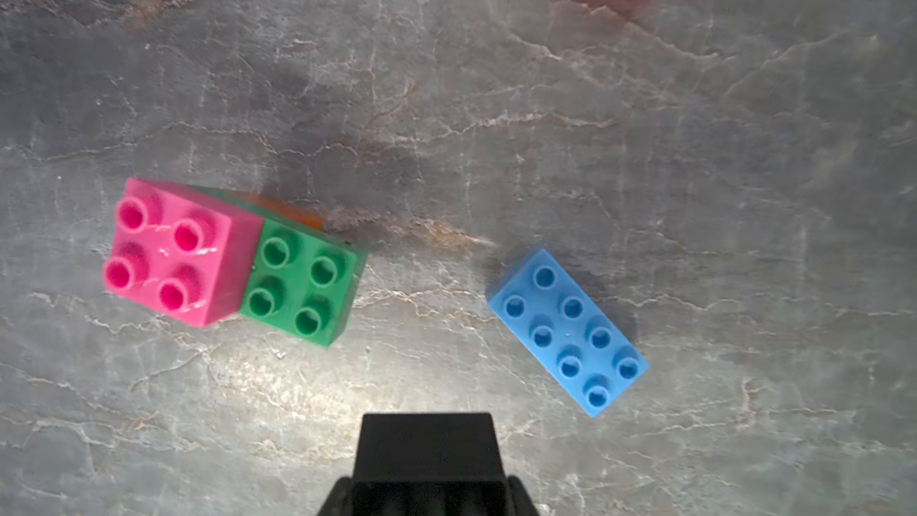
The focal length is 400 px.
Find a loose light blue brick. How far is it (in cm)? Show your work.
Pixel: (567, 330)
Edges: (510, 270), (622, 393)
Span in pixels = sqrt((622 - 510)**2 + (393 - 270)**2) = 166 px
Physical span ~ 6.7 cm
Distance from the camera = focal length * physical span / span in pixels = 400 * 6.7 / 166 = 16.1 cm
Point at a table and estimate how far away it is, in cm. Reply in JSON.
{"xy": [714, 176], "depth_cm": 17.2}
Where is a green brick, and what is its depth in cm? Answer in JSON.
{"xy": [301, 286], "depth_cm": 13.0}
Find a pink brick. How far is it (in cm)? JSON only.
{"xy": [181, 249], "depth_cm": 10.7}
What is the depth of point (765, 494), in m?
0.19
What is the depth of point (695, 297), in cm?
17.9
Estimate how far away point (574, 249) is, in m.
0.18
